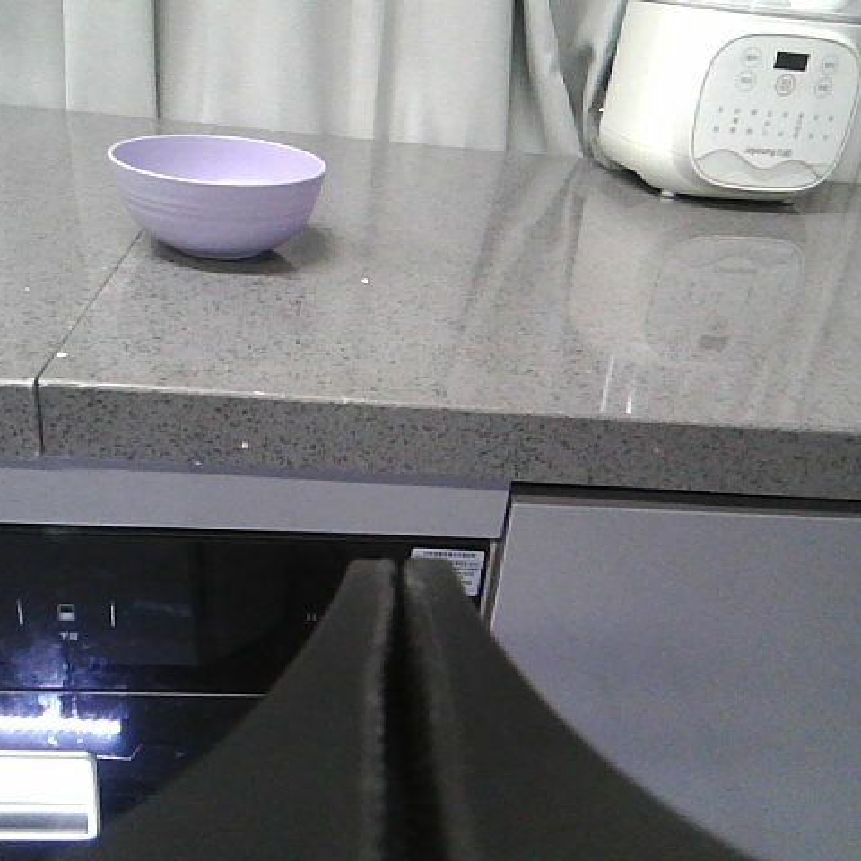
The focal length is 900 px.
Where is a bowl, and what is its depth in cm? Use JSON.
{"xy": [214, 196], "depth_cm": 51.5}
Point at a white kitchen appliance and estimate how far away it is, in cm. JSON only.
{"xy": [732, 94], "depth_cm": 78.1}
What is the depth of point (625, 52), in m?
0.891
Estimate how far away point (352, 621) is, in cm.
9.8
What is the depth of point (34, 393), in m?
0.401
